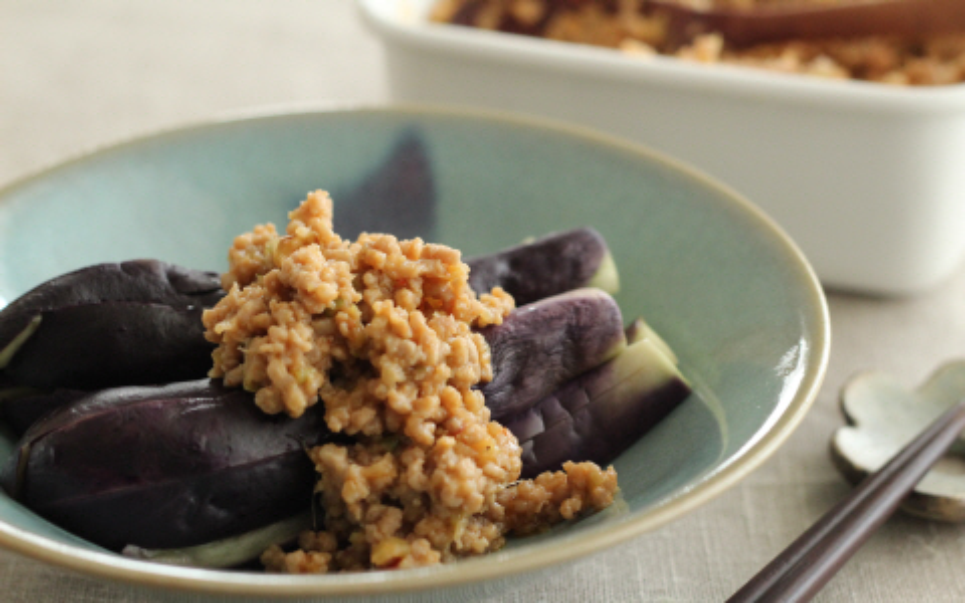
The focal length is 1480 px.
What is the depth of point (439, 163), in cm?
44.3
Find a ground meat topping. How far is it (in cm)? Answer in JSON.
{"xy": [384, 396], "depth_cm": 31.5}
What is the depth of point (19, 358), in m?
0.338
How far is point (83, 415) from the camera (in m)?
0.312
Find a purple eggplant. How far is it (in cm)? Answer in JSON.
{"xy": [600, 411], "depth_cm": 35.5}
